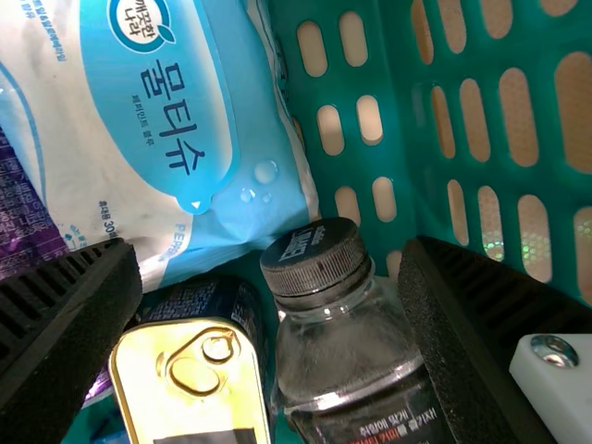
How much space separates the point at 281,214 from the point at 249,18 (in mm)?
67

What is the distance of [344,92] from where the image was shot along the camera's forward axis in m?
0.16

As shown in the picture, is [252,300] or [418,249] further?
[252,300]

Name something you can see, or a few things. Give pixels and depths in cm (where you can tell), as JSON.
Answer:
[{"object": "blue-and-white tissue pack", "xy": [149, 121], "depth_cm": 12.2}, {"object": "purple packet", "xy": [24, 213], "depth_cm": 12.4}, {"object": "dark cap", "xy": [314, 261], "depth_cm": 12.3}, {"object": "clear bottle", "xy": [342, 343]}]

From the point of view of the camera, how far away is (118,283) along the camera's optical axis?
10.3 cm

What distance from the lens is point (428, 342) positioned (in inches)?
3.68

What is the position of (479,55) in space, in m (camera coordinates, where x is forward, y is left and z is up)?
(0.105, -0.054, 0.047)

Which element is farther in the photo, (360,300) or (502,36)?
(360,300)

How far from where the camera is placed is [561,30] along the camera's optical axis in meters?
0.08

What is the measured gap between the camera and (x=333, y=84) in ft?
0.52

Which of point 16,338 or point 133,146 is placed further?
point 133,146

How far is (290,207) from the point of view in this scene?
0.14 metres

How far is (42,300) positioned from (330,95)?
0.13 meters

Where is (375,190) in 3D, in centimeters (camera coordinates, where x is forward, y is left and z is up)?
(17.1, -3.7, 1.2)

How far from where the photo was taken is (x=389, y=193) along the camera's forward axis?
171mm

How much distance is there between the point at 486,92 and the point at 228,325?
116mm

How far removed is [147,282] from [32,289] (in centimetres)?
5.5

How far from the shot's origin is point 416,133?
0.15 m
